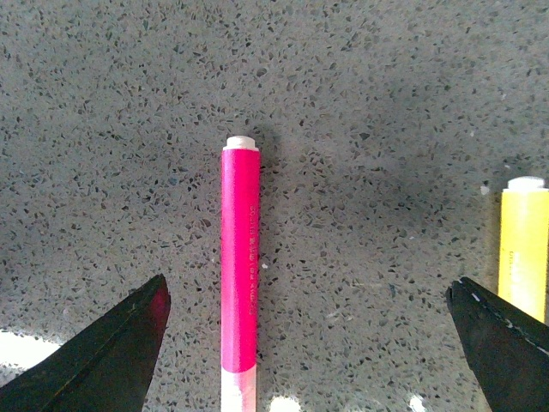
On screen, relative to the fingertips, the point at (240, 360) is lower.
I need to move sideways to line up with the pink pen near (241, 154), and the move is 2.2 centimeters left.
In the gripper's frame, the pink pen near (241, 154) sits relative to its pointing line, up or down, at 2.0 centimeters up.
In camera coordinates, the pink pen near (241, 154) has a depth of 13.9 centimeters.
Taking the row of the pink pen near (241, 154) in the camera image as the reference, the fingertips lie below it.
